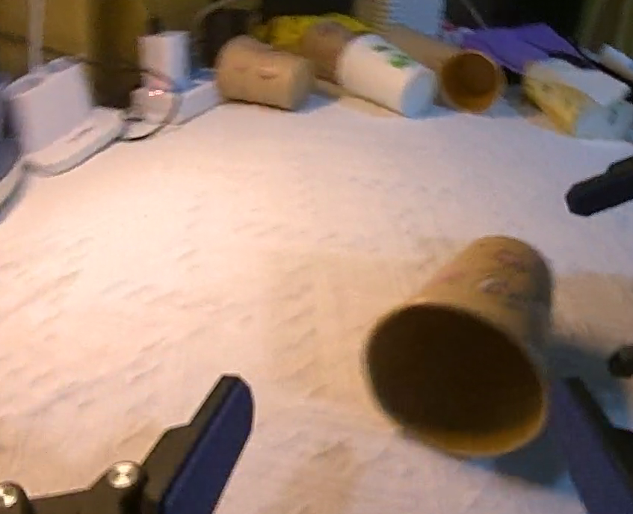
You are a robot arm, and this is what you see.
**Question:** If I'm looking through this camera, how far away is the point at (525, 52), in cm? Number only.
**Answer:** 56.5

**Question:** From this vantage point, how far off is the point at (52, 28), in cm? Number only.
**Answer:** 34.4

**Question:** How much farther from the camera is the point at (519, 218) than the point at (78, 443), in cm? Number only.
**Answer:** 13.6

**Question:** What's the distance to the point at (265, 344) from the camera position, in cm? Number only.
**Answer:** 21.5

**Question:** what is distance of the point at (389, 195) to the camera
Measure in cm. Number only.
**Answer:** 32.3

